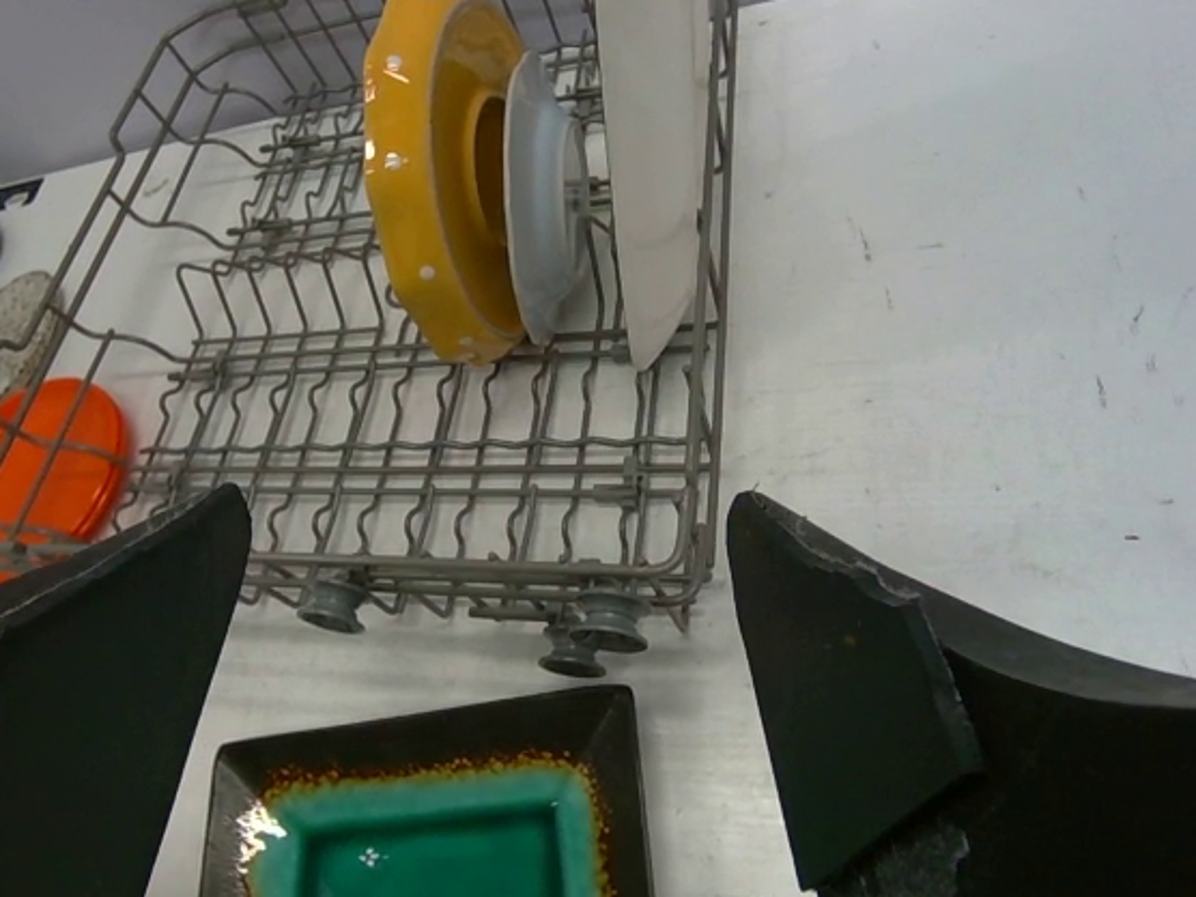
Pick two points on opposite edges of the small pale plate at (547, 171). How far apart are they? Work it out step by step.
Real span ≈ 13.3 cm
Opposite edges: (546, 72), (546, 340)
Span in pixels = 340 - 72 = 268 px
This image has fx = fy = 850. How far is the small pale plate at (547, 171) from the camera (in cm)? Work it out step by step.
Depth = focal length × real span / span in pixels = 850 × 13.3 / 268 = 42.2 cm
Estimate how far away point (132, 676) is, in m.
0.106
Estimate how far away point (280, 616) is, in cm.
46.1
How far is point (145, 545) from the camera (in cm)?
11.1
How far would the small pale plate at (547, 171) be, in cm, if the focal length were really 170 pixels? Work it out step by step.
Depth = focal length × real span / span in pixels = 170 × 13.3 / 268 = 8.4 cm
